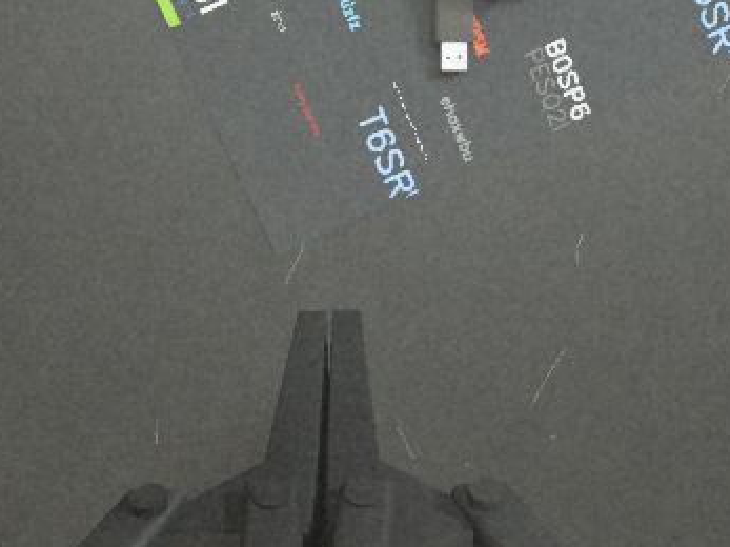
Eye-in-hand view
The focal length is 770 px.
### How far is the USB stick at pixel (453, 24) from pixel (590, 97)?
3.0 in

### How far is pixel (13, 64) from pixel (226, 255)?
5.0 in

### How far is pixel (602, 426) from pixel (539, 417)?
1.3 in

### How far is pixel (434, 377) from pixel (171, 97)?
7.2 in

